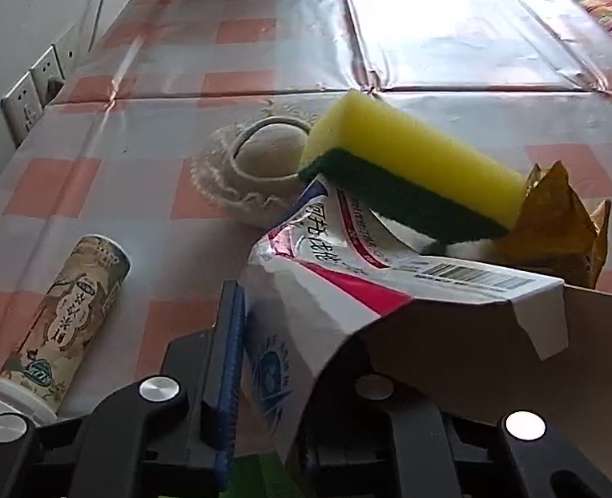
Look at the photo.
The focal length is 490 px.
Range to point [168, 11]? It's about 46.6 cm away.
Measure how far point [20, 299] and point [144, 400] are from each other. That's roughly 19.4 cm.
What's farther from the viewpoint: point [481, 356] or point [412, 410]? Farther: point [481, 356]
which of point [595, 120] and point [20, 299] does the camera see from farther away I think point [595, 120].
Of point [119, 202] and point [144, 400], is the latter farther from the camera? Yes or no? No
